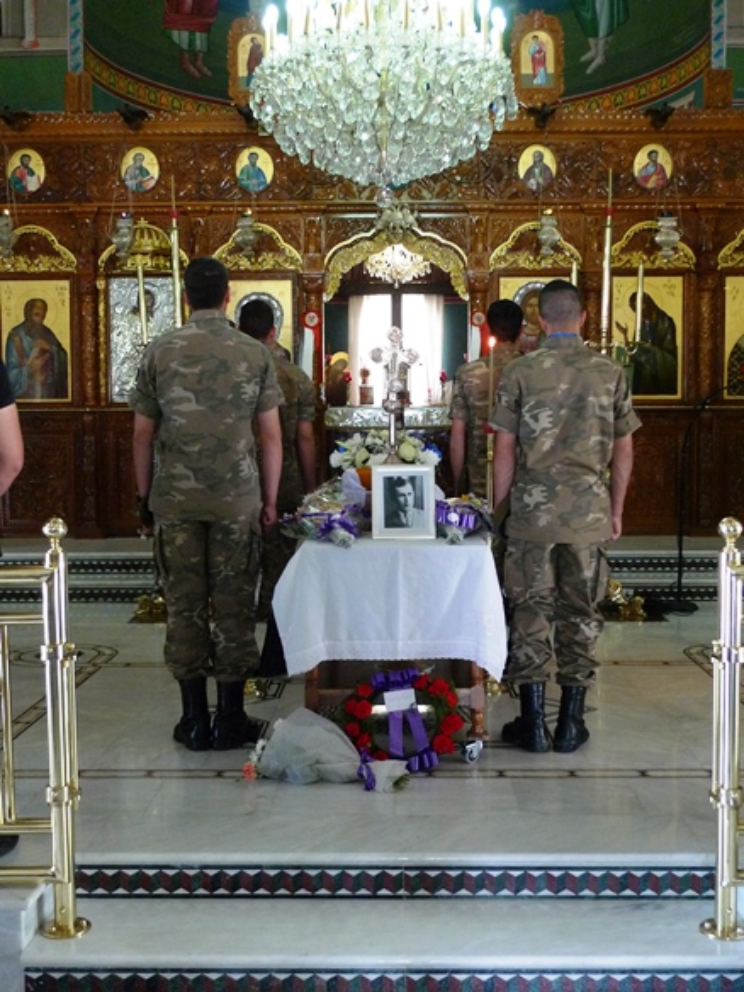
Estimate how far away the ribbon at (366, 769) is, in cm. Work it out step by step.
Opposite edges: (361, 752), (371, 791)
Physical span ≈ 13.1 cm
Span in the image = √((371 − 361)² + (791 − 752)²) = 40 px
Focal length ≈ 1170 px
Depth = focal length × physical span / span in the image = 1170 × 13.1 / 40 = 383.2 cm
